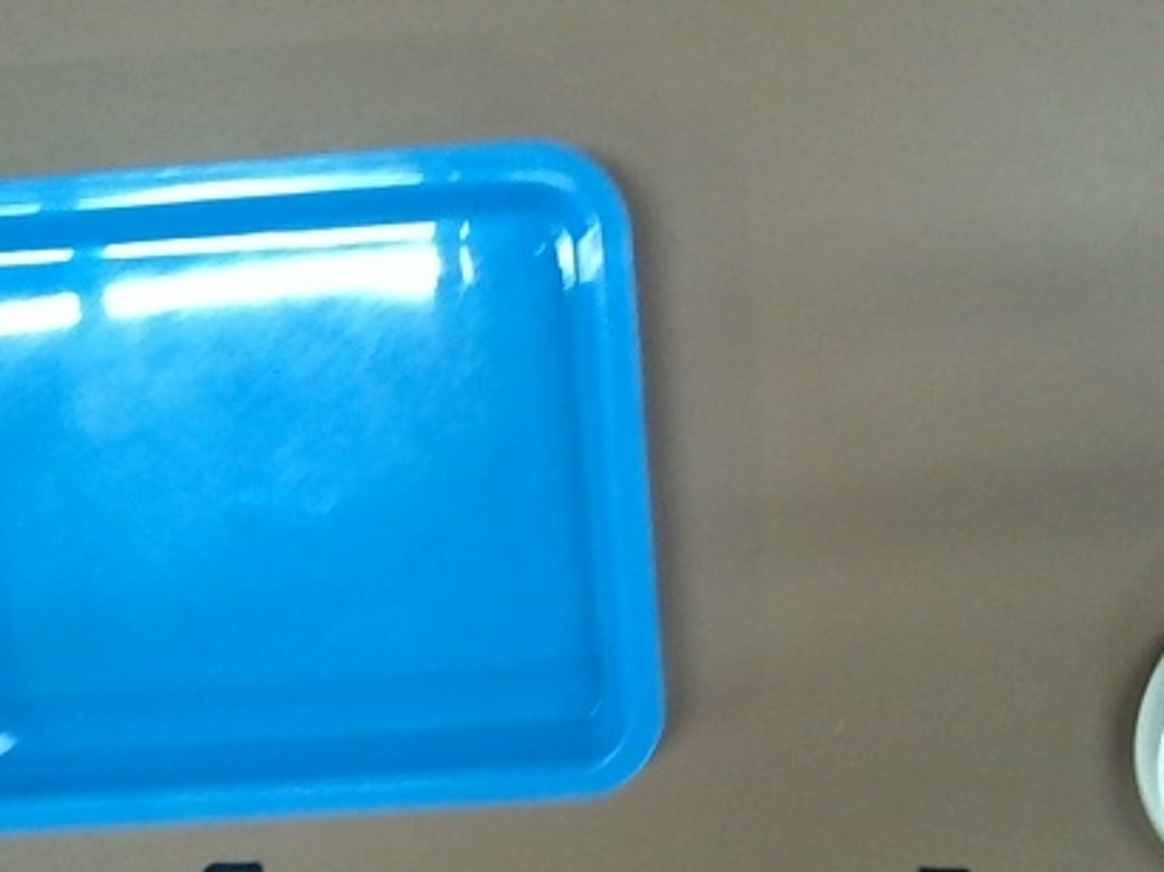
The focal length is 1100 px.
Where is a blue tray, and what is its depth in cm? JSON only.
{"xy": [231, 498], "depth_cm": 46.3}
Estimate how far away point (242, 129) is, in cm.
43.2
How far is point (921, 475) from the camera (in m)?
0.465
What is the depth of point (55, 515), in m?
0.464
